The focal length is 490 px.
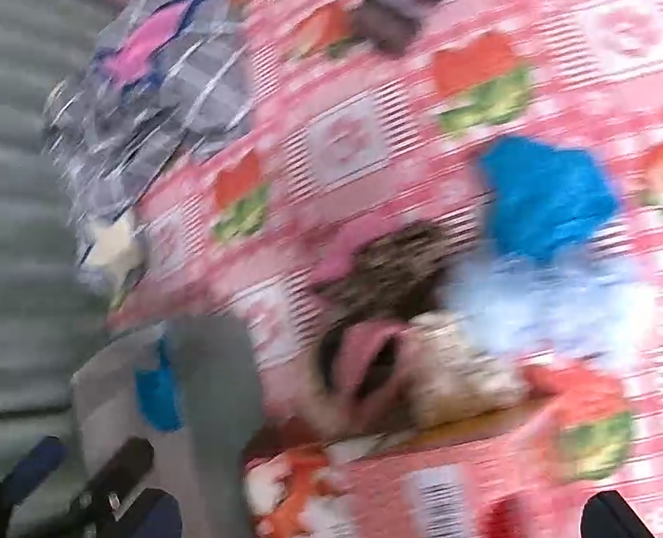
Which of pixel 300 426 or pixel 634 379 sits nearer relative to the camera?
pixel 634 379

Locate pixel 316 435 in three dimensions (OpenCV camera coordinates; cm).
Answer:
(-1.4, 13.5, 38.0)

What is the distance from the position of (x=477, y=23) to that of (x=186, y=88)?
0.894ft

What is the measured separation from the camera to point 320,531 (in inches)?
11.46

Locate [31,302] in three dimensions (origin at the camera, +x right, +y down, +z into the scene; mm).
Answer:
(-613, 41, 859)

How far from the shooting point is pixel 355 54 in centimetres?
40.5

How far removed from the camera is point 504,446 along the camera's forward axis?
15.7 cm

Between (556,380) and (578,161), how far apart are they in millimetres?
139

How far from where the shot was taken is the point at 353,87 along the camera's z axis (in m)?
0.400

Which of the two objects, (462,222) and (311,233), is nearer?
(462,222)

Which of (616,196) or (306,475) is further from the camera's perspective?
(306,475)

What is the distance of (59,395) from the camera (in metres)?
0.830

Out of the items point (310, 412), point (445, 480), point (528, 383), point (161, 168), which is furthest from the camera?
point (161, 168)

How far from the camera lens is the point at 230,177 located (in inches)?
18.53

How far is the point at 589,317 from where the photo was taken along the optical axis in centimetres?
23.1

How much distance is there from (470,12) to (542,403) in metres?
0.304

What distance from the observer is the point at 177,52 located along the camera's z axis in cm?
44.5

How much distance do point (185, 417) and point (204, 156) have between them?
0.898 feet

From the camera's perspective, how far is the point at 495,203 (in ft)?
0.913

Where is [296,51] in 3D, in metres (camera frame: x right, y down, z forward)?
(-0.038, -0.216, 0.448)

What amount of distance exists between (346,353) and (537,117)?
0.209m

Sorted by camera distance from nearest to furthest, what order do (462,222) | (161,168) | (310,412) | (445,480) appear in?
(445,480)
(462,222)
(310,412)
(161,168)

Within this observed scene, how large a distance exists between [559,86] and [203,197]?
1.149 feet
